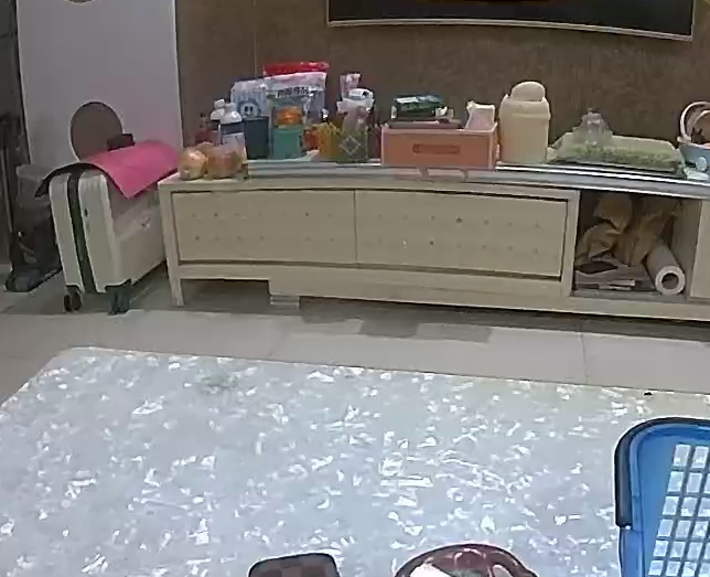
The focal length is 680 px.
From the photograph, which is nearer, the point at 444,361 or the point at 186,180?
the point at 444,361

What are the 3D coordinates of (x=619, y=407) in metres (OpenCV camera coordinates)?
(0.256, 0.113, 0.617)

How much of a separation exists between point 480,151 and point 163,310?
1.056 meters

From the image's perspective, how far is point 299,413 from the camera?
0.644m

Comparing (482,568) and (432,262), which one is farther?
(432,262)

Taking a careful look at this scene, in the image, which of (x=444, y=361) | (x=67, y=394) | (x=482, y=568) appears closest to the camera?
(x=482, y=568)

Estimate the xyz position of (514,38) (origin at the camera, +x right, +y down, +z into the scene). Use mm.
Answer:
(441, -751, 1869)

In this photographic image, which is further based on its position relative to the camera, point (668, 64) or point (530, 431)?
point (668, 64)

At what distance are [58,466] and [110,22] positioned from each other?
2047 mm

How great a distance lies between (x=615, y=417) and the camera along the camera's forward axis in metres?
0.604

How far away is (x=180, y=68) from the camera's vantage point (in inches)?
87.14

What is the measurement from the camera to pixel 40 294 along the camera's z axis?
7.633 ft

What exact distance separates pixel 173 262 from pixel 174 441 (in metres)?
1.479

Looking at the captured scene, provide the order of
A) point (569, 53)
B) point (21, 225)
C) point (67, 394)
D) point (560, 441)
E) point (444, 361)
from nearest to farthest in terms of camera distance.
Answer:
point (560, 441) → point (67, 394) → point (444, 361) → point (569, 53) → point (21, 225)

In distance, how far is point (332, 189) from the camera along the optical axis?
1.787 meters

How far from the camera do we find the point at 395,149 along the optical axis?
167.5cm

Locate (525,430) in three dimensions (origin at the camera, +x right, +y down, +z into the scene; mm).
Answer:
(155, 129, 594)

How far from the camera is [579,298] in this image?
69.56 inches

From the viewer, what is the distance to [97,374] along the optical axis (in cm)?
74.4

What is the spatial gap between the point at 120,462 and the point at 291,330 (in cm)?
127.0

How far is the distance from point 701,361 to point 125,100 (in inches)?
80.80

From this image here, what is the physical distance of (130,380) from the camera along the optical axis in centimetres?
72.3

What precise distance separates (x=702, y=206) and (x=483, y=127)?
607 millimetres
